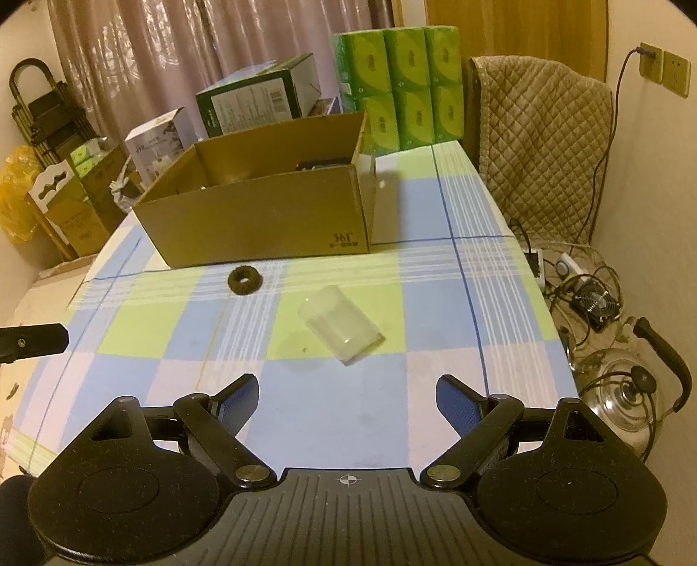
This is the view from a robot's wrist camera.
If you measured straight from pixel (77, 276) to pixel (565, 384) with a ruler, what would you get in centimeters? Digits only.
163.4
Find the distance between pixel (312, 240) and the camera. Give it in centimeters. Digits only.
41.9
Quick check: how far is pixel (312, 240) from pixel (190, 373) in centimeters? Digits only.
22.6
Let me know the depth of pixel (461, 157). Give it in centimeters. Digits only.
57.7
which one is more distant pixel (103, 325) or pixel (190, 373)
pixel (103, 325)
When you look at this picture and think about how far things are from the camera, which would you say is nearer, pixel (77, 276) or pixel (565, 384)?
pixel (565, 384)
